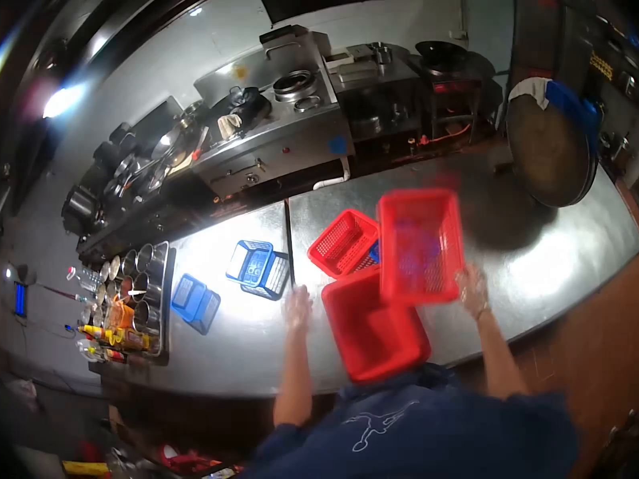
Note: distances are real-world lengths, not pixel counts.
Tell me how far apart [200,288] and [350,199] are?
73.4cm

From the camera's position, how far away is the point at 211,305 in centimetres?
91.2

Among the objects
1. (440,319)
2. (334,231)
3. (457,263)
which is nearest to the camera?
(457,263)

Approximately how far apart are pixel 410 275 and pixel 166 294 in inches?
43.09

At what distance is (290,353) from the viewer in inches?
19.30

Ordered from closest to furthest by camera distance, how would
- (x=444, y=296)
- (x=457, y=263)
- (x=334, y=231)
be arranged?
1. (x=457, y=263)
2. (x=444, y=296)
3. (x=334, y=231)

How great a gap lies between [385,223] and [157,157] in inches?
70.92

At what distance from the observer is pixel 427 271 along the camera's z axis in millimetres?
571

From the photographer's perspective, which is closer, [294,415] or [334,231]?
[294,415]

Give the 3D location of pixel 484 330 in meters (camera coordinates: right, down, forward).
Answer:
(0.323, 0.178, 0.375)

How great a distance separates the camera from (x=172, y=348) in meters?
0.891

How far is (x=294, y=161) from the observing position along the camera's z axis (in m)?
1.705

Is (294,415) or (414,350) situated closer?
(294,415)

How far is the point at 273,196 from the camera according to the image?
203.9 cm

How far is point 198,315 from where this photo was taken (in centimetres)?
90.3

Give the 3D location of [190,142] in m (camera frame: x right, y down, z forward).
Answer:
(-1.020, -0.767, 1.633)

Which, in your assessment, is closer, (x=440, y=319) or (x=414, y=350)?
(x=414, y=350)

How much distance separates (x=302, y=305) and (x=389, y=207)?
32.0 centimetres

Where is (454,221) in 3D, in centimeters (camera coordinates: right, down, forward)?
(31.3, -4.3, 50.4)

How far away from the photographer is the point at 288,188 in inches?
78.22

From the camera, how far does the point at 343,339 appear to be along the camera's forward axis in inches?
23.34

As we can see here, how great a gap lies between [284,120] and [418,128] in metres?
1.073

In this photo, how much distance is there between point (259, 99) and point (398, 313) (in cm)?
189.2
